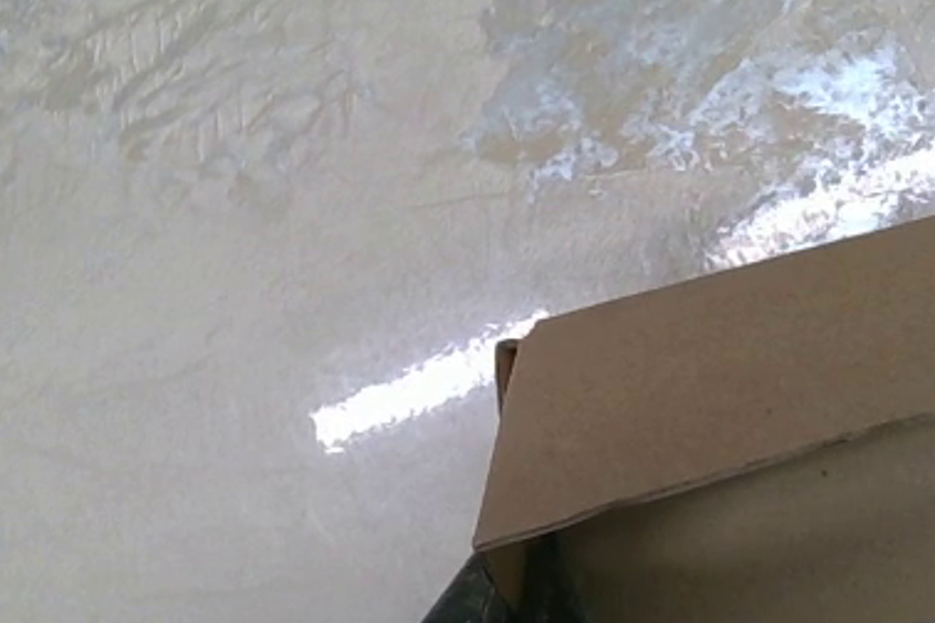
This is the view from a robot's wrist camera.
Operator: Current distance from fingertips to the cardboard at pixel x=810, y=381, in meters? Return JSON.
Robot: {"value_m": 0.057}
